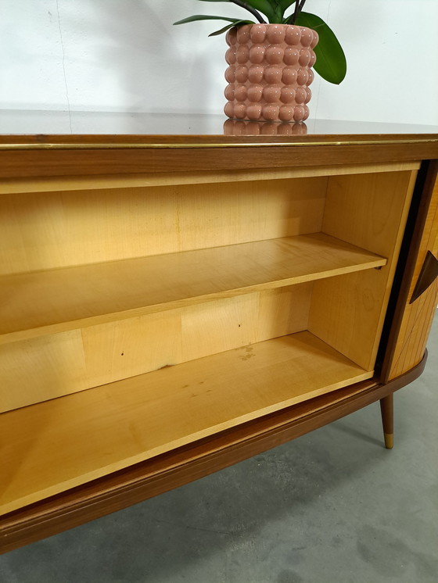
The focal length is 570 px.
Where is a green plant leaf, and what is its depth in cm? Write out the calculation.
Location: (206, 19)
Edge pixels: (174, 23), (248, 21)
Size in pixels = √((248 - 174)² + (23 - 21)²) = 74 px
Actual size ≈ 12.6 cm
Depth = focal length × actual size / size in pixels = 570 × 12.6 / 74 = 97.1 cm
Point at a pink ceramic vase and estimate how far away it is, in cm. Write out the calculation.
Location: (269, 72)
Edge pixels: (258, 119), (281, 24)
Size in pixels = √((281 - 258)² + (119 - 24)²) = 98 px
Actual size ≈ 16.5 cm
Depth = focal length × actual size / size in pixels = 570 × 16.5 / 98 = 96.0 cm
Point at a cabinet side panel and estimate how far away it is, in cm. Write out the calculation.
Location: (421, 304)
Edge pixels: (403, 373), (437, 180)
Size in pixels = √((437 - 403)² + (373 - 180)²) = 196 px
Actual size ≈ 41.8 cm
Depth = focal length × actual size / size in pixels = 570 × 41.8 / 196 = 121.6 cm
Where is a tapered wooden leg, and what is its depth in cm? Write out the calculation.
Location: (388, 420)
Edge pixels: (388, 395), (389, 448)
Size in pixels = √((389 - 388)² + (448 - 395)²) = 53 px
Actual size ≈ 12.6 cm
Depth = focal length × actual size / size in pixels = 570 × 12.6 / 53 = 135.5 cm
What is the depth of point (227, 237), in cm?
115.9
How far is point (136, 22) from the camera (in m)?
1.075
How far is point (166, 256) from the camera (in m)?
1.090
